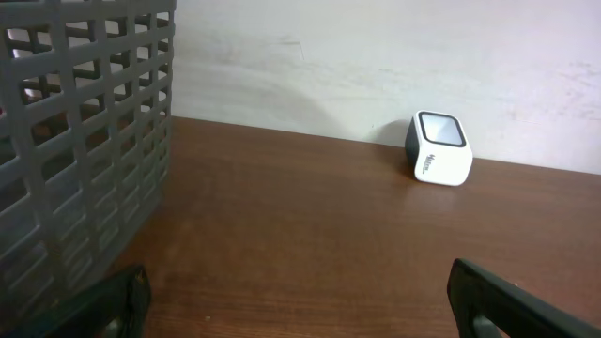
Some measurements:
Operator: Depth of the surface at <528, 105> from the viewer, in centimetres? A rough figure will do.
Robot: 59 centimetres
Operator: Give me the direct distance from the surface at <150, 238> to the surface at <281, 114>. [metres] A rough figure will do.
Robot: 0.37 metres
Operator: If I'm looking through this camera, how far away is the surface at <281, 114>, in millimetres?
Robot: 621 millimetres
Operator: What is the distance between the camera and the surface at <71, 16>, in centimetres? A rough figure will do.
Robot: 16 centimetres
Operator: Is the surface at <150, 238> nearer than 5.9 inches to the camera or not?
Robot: no
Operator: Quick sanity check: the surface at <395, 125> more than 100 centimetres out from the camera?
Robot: no
